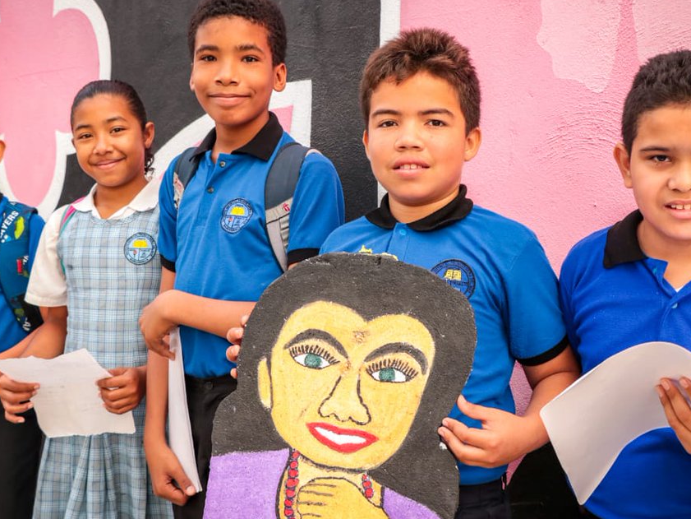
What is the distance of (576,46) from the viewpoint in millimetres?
1868

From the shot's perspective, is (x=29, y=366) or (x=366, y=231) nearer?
(x=366, y=231)

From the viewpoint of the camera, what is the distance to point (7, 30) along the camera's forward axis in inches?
139

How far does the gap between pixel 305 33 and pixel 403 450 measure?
1561 millimetres

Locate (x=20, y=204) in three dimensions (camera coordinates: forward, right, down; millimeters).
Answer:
(2549, -1047, -177)

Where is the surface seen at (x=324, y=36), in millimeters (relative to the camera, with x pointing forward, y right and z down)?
(2364, -64, -666)

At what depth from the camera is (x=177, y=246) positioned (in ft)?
6.25

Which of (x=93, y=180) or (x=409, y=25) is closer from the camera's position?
(x=409, y=25)

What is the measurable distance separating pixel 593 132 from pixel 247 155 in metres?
0.81

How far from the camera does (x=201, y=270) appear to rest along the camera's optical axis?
5.69ft

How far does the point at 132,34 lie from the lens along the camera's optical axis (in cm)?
293

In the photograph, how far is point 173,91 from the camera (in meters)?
2.77

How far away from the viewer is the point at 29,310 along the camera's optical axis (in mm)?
2447

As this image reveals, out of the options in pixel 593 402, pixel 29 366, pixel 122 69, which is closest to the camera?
pixel 593 402

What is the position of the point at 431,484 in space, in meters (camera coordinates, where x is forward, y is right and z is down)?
(1.20, 0.13, 0.34)

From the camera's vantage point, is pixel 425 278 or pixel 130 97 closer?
pixel 425 278

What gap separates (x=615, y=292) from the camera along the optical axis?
1.37 m

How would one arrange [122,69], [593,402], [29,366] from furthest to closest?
[122,69], [29,366], [593,402]

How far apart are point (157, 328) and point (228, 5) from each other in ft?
2.45

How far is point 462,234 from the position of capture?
4.56 ft

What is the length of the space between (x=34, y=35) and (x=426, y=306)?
9.19 feet

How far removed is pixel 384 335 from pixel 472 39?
1077mm

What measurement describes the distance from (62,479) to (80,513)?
0.37 ft
